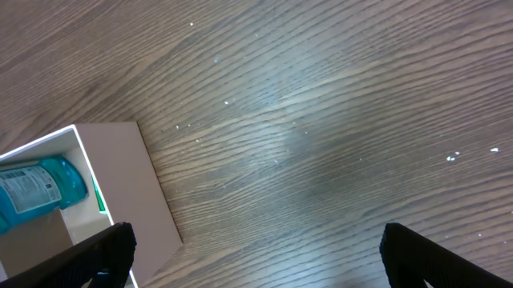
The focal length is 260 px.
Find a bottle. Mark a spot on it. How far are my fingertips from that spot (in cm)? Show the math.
Where the fingertips would meet: at (253, 238), depth ≈ 9.5 cm
Bottle: at (42, 185), depth ≈ 33.4 cm
Ahead = object depth - fingertip depth = 33.4 - 9.5 = 23.9 cm
Right of the fingertips ≈ -27.5 cm
Down from the fingertips ≈ 2.0 cm
Total distance = sqrt(ahead^2 + right^2 + down^2) = sqrt(23.9^2 + (-27.5)^2 + 2.0^2) = 36.5 cm
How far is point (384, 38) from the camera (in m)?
0.289
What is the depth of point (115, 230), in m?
0.085
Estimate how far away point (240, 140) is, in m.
0.335
